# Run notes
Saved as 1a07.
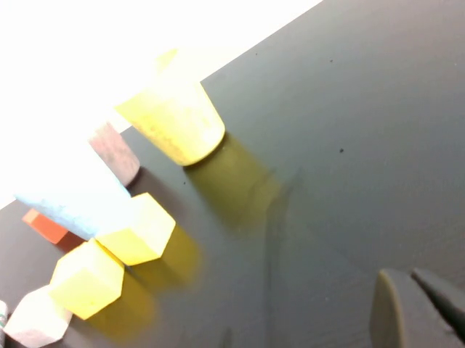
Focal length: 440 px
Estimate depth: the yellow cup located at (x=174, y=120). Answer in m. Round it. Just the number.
0.33
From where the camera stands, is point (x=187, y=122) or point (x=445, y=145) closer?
point (x=445, y=145)
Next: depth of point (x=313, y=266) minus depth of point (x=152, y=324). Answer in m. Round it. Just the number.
-0.04
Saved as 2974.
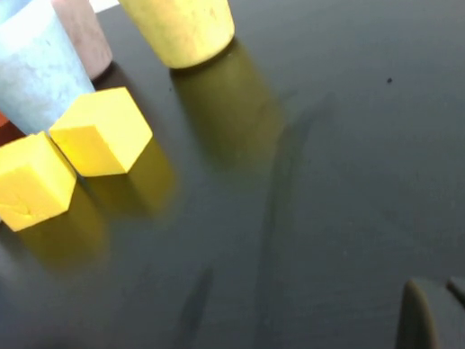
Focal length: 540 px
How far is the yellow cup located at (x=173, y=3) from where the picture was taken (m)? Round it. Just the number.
0.36
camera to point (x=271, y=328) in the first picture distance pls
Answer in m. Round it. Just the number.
0.20
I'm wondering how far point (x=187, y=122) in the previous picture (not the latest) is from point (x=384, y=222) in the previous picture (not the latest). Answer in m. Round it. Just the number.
0.18
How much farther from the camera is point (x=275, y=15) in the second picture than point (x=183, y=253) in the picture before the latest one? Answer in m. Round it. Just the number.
0.11
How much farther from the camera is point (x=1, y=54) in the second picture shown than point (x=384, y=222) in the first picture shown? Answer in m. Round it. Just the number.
0.14
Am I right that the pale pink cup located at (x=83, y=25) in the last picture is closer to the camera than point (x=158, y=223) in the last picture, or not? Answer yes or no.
No
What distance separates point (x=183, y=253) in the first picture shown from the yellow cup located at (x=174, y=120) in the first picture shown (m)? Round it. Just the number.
0.10
